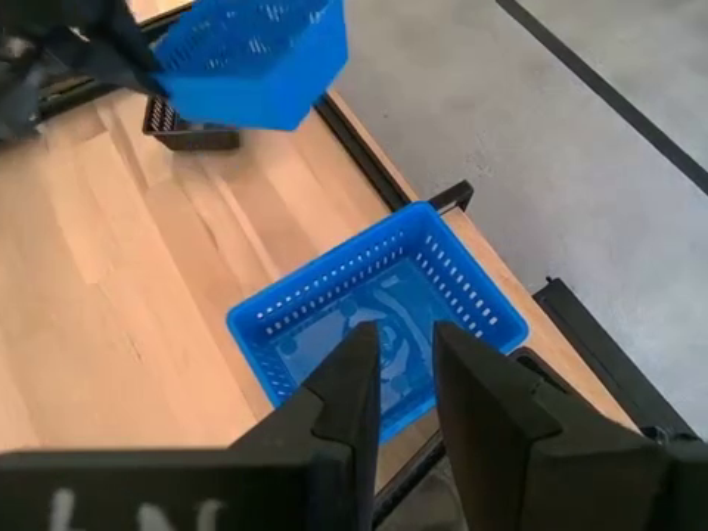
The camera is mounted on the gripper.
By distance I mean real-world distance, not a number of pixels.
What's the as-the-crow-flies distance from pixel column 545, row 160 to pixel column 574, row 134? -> 151 millimeters
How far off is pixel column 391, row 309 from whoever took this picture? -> 344 millimeters
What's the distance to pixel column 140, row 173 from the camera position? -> 588 millimeters
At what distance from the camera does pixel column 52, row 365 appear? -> 494 millimeters
